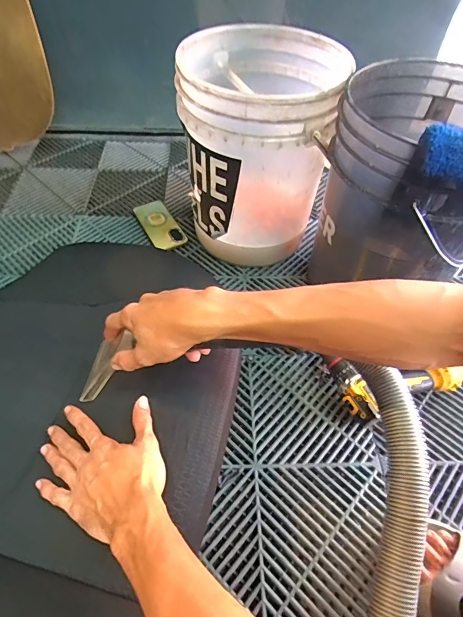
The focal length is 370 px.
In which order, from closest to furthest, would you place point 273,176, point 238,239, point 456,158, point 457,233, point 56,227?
point 456,158 → point 457,233 → point 273,176 → point 238,239 → point 56,227

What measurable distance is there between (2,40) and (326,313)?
3.251 ft

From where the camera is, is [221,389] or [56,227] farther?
[56,227]

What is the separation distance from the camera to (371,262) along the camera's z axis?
24.48 inches

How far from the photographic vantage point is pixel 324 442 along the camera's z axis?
24.19 inches

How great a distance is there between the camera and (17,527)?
41.0 centimetres

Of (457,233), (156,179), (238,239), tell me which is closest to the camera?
(457,233)

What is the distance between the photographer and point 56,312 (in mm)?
608

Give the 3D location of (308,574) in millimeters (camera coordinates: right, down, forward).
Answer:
(104, 359, 504)

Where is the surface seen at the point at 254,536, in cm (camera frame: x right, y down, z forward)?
(3.2, 32.3, 53.0)

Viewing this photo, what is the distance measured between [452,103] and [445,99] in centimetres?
1.4

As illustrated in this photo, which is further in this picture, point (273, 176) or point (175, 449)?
point (273, 176)

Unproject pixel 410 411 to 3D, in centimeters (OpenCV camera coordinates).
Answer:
(18.7, 10.7, 39.0)

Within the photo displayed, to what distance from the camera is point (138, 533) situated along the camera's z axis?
0.324 m

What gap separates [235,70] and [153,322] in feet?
2.057

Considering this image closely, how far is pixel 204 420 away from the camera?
0.449 meters

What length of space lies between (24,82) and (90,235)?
1.404ft

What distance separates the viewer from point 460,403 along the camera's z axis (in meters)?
0.650

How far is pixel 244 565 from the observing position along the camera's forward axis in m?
0.509

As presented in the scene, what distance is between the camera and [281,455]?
0.600m

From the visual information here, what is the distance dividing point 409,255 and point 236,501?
1.505 feet

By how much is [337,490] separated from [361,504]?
38 millimetres

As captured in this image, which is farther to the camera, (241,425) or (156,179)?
(156,179)
